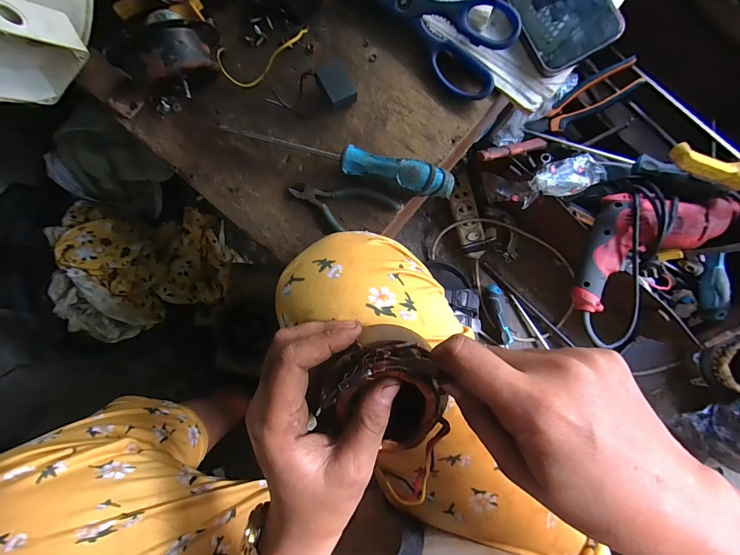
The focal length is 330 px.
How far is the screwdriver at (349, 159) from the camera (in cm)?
33.2
